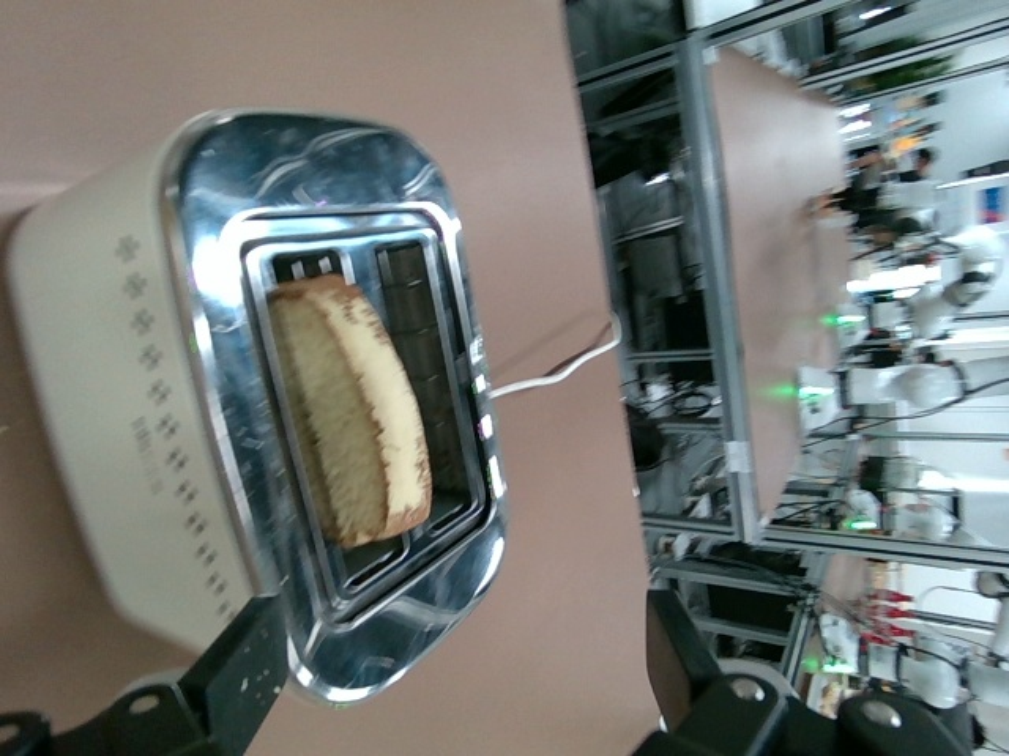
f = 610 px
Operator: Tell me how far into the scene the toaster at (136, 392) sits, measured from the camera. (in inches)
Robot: The depth is 9.0 inches.
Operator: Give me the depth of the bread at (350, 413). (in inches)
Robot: Maybe 8.3 inches.
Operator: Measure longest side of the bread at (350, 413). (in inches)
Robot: Approximately 3.9 inches.
